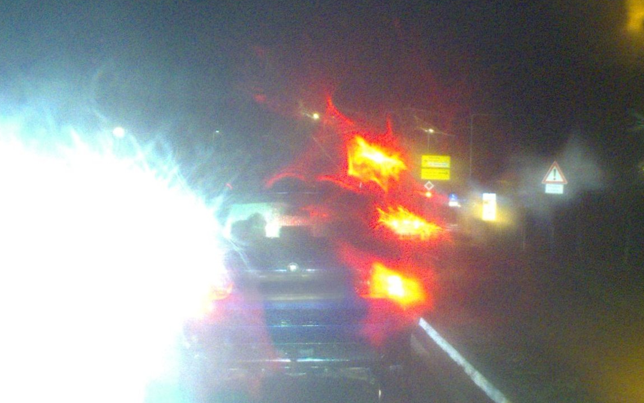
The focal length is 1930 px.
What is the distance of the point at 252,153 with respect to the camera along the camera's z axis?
45.1 feet

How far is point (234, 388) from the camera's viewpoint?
14048 mm

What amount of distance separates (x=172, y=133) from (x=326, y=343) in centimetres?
186

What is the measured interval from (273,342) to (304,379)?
1.14ft

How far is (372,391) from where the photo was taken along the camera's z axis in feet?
45.1

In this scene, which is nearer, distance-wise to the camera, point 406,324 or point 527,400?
point 406,324

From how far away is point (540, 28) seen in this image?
63781mm

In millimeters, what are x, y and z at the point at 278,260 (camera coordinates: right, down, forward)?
(-306, 416, 13759)

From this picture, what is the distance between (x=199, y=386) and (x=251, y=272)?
0.89 metres

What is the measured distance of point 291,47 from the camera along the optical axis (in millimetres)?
13820

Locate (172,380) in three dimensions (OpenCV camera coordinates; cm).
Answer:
(-107, 127, 1381)

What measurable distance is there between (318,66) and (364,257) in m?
1.39

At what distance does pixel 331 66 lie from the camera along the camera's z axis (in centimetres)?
1377

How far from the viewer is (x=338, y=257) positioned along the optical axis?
13.8 m

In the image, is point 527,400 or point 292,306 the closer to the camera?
point 292,306

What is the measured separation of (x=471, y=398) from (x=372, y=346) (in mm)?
794

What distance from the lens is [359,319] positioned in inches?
541

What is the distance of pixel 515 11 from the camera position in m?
63.8

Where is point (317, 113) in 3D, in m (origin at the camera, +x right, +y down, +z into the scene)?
(-0.03, -0.62, 13.77)

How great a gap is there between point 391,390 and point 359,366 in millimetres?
292
